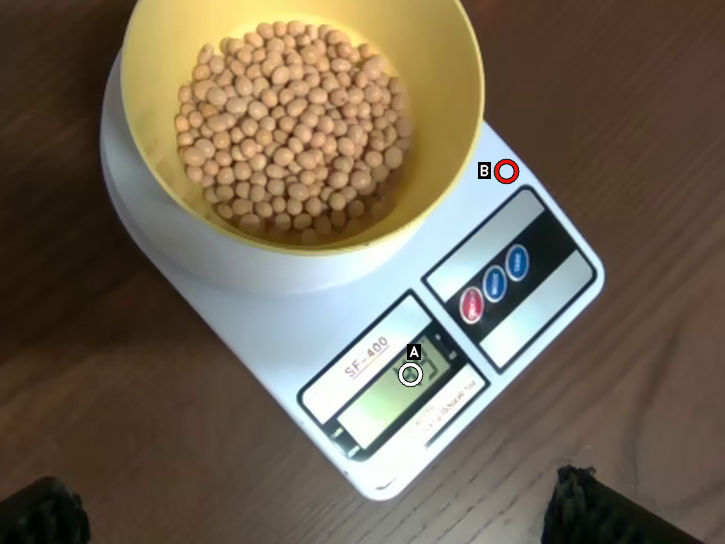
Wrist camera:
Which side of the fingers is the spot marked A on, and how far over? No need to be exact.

right 4 cm

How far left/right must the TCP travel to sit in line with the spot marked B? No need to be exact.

right 8 cm

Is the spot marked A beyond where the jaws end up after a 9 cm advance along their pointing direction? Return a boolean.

true

